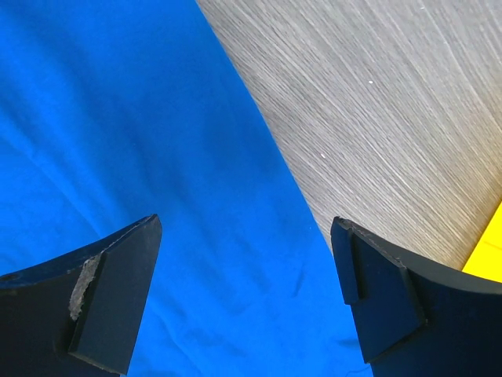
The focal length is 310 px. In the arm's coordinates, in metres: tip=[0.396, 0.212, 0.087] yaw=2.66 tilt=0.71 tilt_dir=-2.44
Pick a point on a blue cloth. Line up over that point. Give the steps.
Blue cloth: pixel (131, 121)
Where the gripper would land: (218, 193)
Gap right in the picture: about -0.052 m
Gap up in the picture: about 0.048 m
Picture right, in the arm's axes = (cos(yaw), sin(yaw)) = (cos(2.66), sin(2.66)) = (-0.886, 0.463)
Picture up, in the arm's axes = (-sin(yaw), cos(yaw)) = (-0.463, -0.886)
Move = gap right * picture right + gap up * picture up = -0.052 * (-0.886, 0.463) + 0.048 * (-0.463, -0.886) = (0.024, -0.067) m
New position = tip + move = (0.396, 0.212) + (0.024, -0.067) = (0.420, 0.145) m
Distance to move = sqrt(0.024^2 + (-0.067)^2) = 0.071 m
Lined up already (within 0.02 m)? 0.071 >= 0.02, so no
